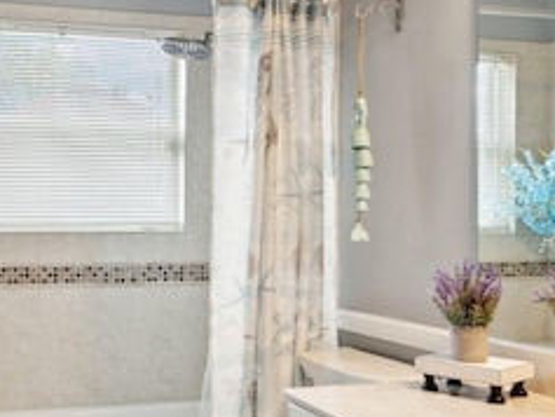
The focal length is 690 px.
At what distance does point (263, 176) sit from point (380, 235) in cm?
42

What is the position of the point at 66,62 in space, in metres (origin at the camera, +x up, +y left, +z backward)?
(0.64, 0.92, -2.94)

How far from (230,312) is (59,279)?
907 mm

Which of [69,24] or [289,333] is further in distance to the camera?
[69,24]

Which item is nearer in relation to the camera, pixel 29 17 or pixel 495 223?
pixel 495 223

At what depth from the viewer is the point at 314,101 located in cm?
251

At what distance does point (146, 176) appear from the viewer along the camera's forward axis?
308 cm

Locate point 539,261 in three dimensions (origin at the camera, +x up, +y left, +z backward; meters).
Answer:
(-0.13, -0.59, -1.83)

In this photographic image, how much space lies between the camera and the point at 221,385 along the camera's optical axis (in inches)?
92.3

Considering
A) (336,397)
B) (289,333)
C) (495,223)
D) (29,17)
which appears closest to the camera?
(336,397)

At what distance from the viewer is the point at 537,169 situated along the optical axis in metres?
1.85

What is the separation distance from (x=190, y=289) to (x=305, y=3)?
1.33 meters

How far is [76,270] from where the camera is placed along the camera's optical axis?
2.90m

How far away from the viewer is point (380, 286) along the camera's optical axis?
7.79 feet

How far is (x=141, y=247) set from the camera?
305 cm

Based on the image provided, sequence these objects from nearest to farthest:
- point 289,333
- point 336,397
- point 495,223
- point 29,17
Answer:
point 336,397
point 495,223
point 289,333
point 29,17

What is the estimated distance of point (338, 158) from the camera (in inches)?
102

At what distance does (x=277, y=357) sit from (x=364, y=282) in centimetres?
38

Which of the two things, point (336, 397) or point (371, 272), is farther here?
point (371, 272)

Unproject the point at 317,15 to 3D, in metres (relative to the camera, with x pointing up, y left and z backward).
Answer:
(0.66, -0.11, -2.54)

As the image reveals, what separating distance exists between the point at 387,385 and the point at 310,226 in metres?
0.82

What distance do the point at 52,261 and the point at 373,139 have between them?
4.60 feet

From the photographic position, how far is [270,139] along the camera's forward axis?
8.02ft
